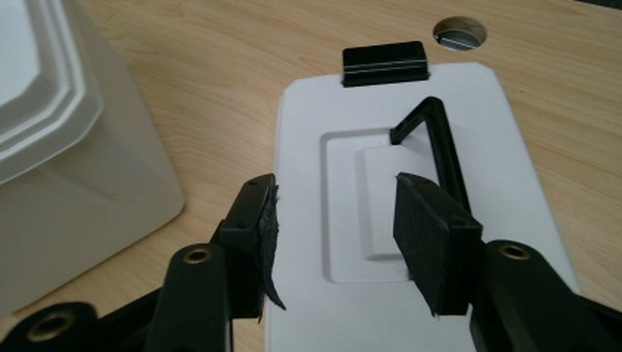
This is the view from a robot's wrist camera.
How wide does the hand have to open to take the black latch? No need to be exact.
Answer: 32 mm
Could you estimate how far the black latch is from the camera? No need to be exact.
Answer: 250 mm
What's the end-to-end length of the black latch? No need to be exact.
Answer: 63 mm
